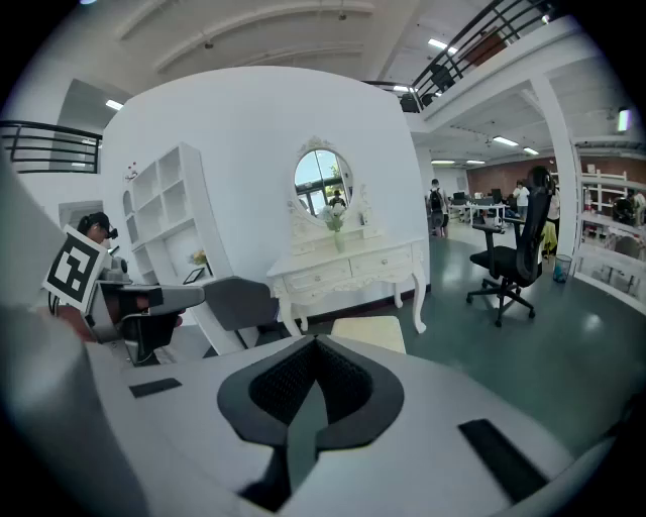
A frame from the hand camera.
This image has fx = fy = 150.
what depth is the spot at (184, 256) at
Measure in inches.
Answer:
45.5
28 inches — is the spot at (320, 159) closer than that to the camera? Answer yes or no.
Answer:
No.
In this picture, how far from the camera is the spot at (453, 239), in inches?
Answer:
106.5
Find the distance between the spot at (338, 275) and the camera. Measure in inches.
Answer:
34.9
